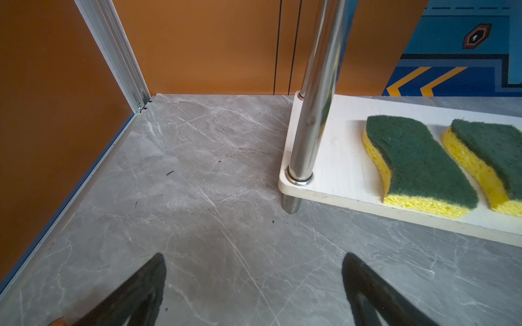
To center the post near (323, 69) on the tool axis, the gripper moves 0.05 metres to the right and 0.08 metres up.
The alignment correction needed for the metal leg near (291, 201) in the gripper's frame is 0.05 metres to the right and 0.06 metres down.
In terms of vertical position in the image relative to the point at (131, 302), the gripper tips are further up.
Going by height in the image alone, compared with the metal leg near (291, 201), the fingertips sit lower.
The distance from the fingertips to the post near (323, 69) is 0.12 metres.
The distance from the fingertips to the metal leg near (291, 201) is 0.14 metres.
